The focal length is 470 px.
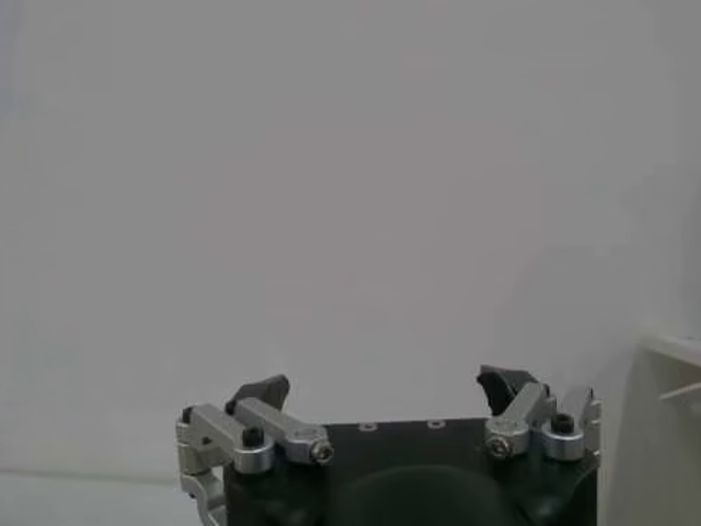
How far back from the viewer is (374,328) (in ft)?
1.913

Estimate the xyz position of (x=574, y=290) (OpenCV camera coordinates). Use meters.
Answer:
(0.278, 0.035, 0.576)

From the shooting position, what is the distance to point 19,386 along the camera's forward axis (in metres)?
0.596

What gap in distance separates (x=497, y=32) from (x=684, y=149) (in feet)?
0.892

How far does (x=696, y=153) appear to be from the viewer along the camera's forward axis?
56.7 cm

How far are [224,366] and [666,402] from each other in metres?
0.548

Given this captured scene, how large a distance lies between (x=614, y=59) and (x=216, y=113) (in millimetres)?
492

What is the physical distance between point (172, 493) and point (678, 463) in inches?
24.65

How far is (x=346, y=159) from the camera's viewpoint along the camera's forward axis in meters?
0.578

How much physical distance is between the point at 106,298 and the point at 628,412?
670 mm

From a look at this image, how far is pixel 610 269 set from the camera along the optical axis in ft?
1.882

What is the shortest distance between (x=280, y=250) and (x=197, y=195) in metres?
0.123

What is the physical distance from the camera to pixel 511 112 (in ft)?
1.877

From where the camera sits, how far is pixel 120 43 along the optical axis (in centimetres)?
58.1

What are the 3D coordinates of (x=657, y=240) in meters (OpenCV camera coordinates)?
(0.381, -0.027, 0.571)

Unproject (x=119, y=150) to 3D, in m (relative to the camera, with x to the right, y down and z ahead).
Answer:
(-0.284, -0.138, 0.585)

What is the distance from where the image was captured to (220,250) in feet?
1.919

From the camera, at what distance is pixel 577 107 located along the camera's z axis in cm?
57.0
